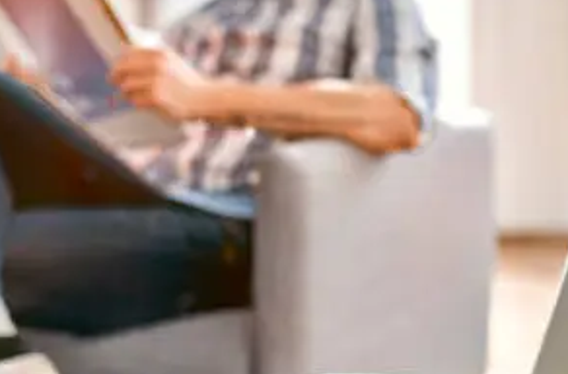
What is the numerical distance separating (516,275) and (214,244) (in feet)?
6.23

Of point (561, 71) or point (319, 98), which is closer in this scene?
point (319, 98)

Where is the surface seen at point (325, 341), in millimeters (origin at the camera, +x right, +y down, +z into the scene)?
(49, 180, 1514)

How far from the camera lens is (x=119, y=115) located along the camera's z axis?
1.71 metres

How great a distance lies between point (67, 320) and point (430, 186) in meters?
0.50

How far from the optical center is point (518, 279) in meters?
3.32

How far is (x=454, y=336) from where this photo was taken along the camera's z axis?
1.78 metres

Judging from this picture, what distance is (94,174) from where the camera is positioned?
1.56m

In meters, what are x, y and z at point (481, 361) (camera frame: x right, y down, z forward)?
(0.28, 0.25, 1.87)

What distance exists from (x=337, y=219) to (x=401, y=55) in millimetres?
281

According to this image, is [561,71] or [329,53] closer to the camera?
[329,53]

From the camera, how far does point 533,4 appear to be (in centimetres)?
376

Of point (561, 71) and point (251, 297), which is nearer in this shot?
point (251, 297)

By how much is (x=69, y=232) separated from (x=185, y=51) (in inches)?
19.3

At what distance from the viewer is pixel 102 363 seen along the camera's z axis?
1.58 metres

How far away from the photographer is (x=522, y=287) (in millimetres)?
3223

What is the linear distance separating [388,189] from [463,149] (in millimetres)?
208

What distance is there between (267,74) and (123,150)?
0.80 feet

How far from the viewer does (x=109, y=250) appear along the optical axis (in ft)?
5.10

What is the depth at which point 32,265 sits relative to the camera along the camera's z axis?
1515mm

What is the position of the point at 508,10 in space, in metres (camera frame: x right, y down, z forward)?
(0.65, -0.51, 3.79)
